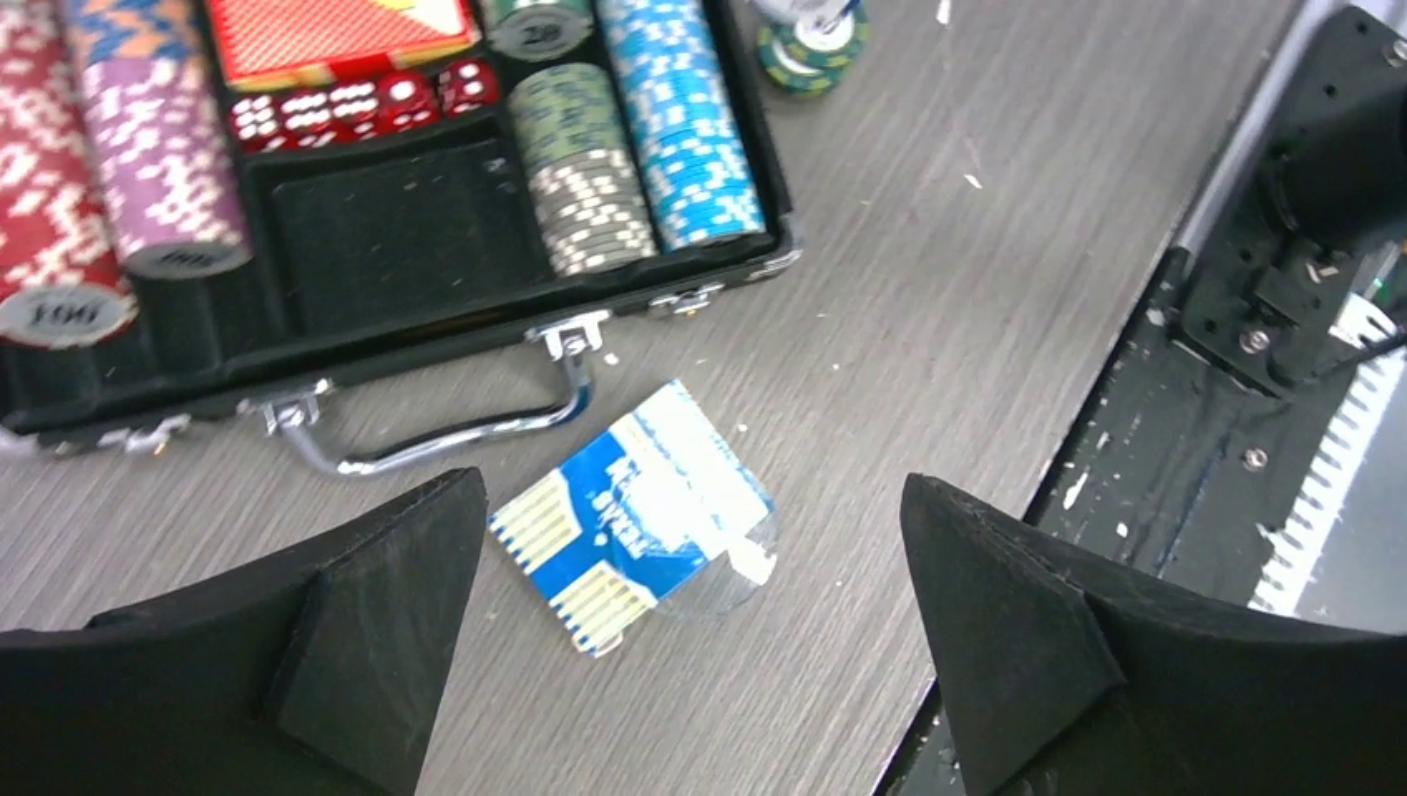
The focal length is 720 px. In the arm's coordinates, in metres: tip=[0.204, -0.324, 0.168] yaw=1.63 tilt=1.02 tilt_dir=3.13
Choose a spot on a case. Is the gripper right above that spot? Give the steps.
Case: pixel (397, 281)
Spot straight below the gripper: (655, 496)
Offset right in the image ≈ -0.104 m
Offset up in the image ≈ 0.086 m
Image right, in the arm's axes = (cos(yaw), sin(yaw)) = (cos(1.63), sin(1.63)) = (-0.059, 0.998)
Image up, in the arm's axes = (-sin(yaw), cos(yaw)) = (-0.998, -0.059)
Move = offset right × image right + offset up × image up = -0.104 × (-0.059, 0.998) + 0.086 × (-0.998, -0.059) = (-0.080, -0.109) m
Target = tip + move = (0.204, -0.324) + (-0.080, -0.109) = (0.124, -0.433) m
Distance to move = √((-0.080)² + (-0.109)²) = 0.135 m
Lined up (within 0.02 m)? 0.135 ≥ 0.02, so no
